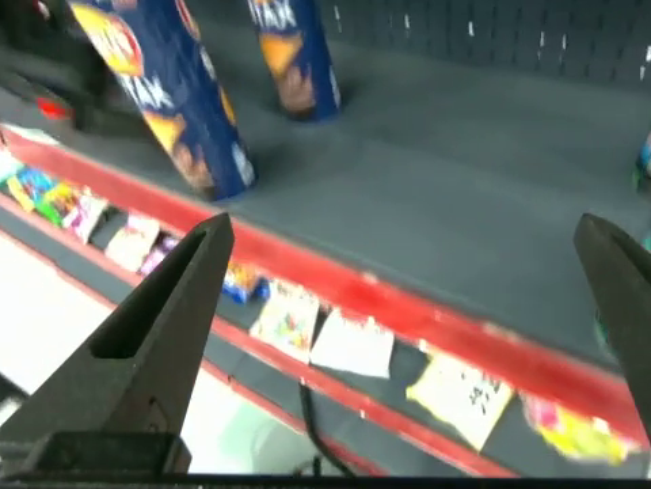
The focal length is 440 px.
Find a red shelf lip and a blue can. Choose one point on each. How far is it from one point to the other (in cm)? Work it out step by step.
Red shelf lip: pixel (536, 368), depth ≈ 32.0 cm
Blue can: pixel (285, 29), depth ≈ 38.4 cm
Gap across the image ≈ 33.9 cm
Depth gap = 38.4 - 32.0 = 6.4 cm
Distance = sqrt(gap across the image^2 + depth gap^2) = sqrt(33.9^2 + 6.4^2) = 34.5 cm
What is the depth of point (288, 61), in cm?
41.1
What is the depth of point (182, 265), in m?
0.103
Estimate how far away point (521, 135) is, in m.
0.430
